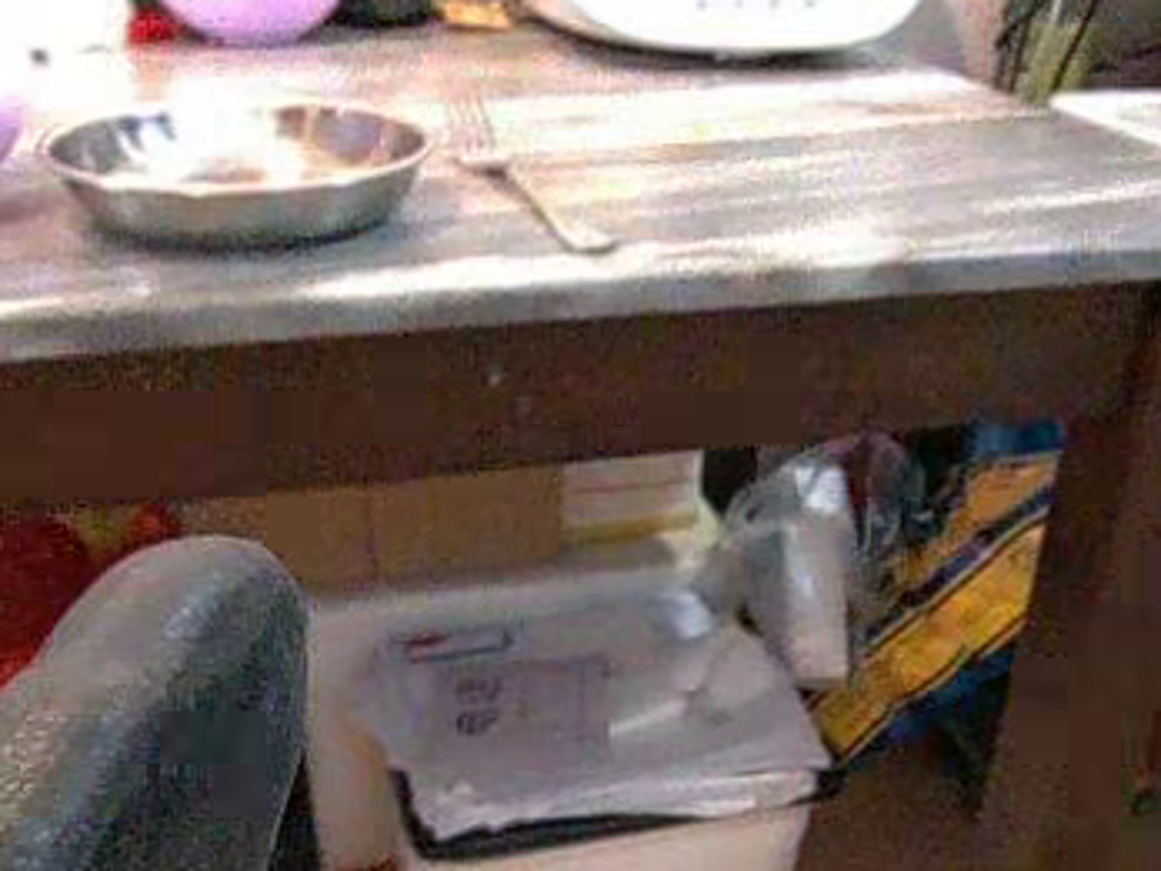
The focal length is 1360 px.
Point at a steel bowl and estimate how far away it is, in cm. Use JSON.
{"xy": [265, 158], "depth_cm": 62.0}
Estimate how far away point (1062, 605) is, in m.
0.771
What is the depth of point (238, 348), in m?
0.525
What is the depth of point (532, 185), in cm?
63.6
